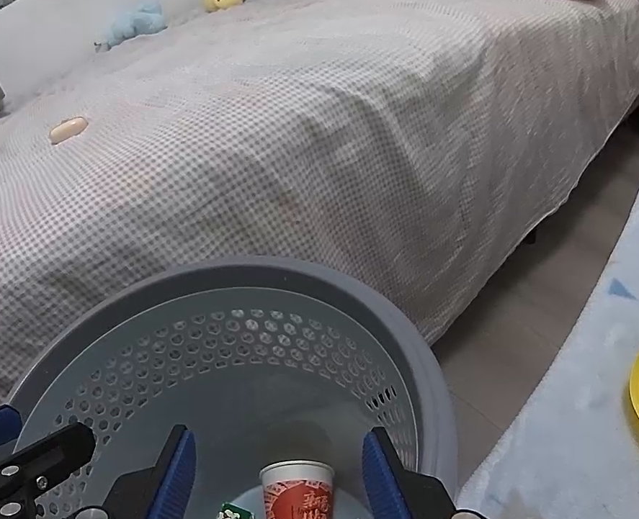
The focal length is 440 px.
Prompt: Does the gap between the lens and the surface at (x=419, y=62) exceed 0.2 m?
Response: yes

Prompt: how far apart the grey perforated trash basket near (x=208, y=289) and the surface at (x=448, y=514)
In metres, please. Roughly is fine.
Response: 0.24 m

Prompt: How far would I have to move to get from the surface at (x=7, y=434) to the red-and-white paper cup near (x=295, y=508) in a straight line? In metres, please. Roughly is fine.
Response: 0.25 m

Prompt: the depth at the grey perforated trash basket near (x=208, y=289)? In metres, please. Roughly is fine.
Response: 0.29 m

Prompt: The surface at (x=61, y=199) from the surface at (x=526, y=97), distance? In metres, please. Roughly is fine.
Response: 0.61 m

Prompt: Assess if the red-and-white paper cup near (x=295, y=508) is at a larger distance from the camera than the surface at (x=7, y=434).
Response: yes

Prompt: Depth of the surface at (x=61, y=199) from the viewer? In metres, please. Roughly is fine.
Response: 0.32 m

